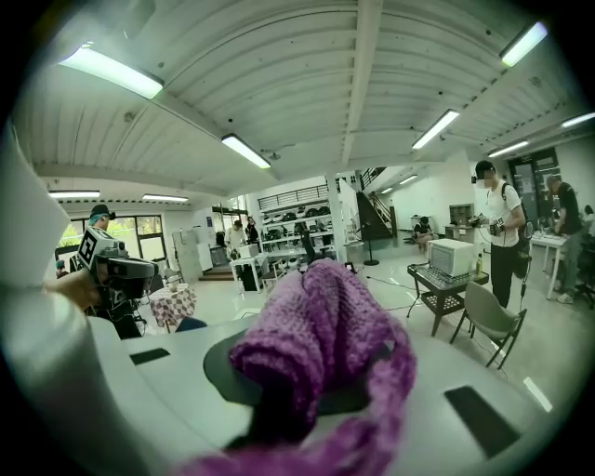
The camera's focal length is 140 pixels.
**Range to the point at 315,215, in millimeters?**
Around 3562 millimeters.

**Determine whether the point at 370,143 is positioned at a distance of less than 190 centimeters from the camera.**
nope

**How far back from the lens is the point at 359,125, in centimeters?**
The depth is 203.9 centimeters.

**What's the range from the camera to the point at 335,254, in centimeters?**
Around 363.1 centimeters.

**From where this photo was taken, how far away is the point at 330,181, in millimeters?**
About 3708 millimeters from the camera.

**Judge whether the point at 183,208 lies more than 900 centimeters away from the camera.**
nope

